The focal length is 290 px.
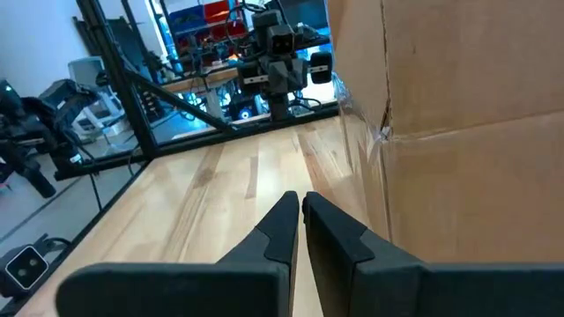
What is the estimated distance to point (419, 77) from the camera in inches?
5.22

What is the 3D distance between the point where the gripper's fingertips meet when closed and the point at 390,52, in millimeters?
80

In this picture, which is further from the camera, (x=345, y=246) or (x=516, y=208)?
(x=516, y=208)

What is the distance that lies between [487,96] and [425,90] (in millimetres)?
30

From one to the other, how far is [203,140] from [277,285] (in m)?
0.676

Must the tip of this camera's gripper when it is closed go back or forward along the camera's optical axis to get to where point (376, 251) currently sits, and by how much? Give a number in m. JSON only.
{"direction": "back", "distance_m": 0.046}

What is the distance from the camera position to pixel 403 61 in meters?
0.130

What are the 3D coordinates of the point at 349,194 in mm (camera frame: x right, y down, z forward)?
(85, 43, 361)

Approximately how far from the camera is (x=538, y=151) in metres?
0.143

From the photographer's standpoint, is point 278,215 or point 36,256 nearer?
point 278,215

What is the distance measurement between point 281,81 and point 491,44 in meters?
0.442

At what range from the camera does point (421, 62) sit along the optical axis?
130 mm

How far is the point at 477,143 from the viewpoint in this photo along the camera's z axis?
0.143 meters

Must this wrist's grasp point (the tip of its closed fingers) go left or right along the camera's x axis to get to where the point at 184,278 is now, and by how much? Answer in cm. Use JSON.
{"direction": "left", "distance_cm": 2.2}

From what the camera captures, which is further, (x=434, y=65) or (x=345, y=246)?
(x=434, y=65)

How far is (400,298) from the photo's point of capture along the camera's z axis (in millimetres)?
41

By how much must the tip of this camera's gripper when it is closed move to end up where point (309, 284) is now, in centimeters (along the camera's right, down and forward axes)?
(1.5, 9.7, 15.3)

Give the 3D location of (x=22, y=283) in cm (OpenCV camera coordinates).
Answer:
(-30.1, 14.4, 32.8)

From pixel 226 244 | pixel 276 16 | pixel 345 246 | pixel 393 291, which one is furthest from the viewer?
pixel 276 16

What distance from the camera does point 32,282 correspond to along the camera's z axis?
13.25 inches

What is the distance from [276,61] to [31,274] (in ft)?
1.589

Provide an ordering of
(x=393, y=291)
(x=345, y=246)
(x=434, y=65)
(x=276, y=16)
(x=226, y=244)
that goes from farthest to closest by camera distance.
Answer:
(x=276, y=16), (x=226, y=244), (x=434, y=65), (x=345, y=246), (x=393, y=291)

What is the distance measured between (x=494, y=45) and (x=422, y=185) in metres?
0.073

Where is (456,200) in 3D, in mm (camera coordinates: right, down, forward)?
(97, 22, 157)

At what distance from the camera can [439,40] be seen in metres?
0.127

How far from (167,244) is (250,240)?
34.4 cm

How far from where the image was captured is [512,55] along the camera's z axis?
0.127m
